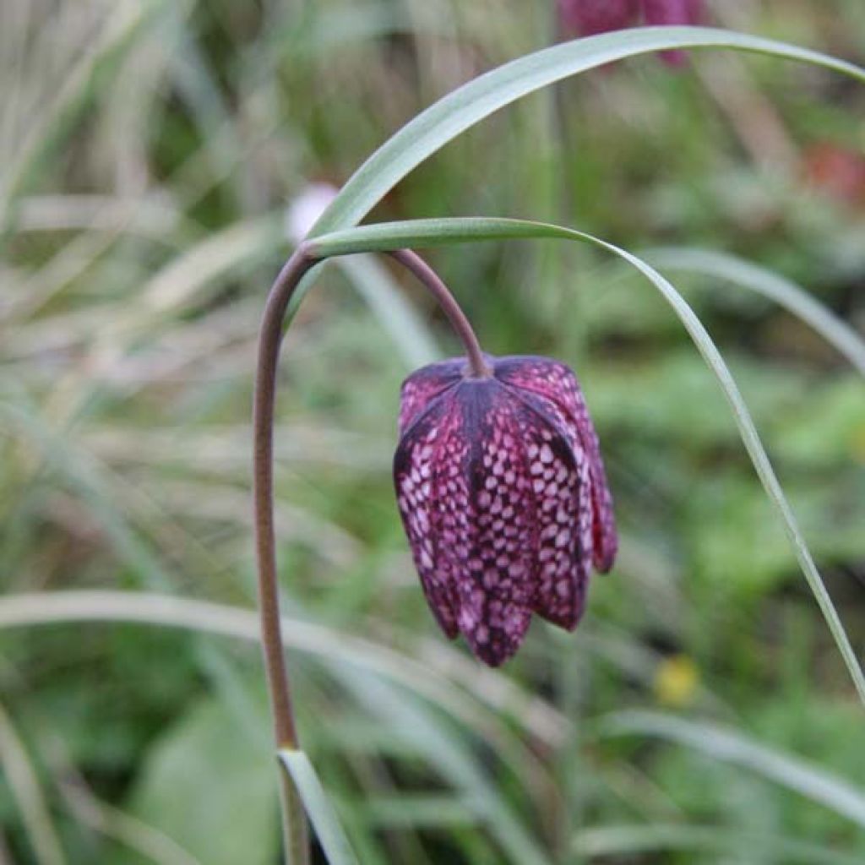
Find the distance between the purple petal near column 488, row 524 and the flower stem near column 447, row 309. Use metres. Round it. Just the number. 0.03
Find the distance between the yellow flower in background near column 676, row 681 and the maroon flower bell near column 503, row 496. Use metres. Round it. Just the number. 0.25
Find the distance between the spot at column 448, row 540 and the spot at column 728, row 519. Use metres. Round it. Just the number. 0.30
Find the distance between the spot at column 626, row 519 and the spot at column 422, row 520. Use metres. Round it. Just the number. 0.33
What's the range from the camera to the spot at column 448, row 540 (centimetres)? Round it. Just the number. 29
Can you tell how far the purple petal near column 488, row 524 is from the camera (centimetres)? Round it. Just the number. 29
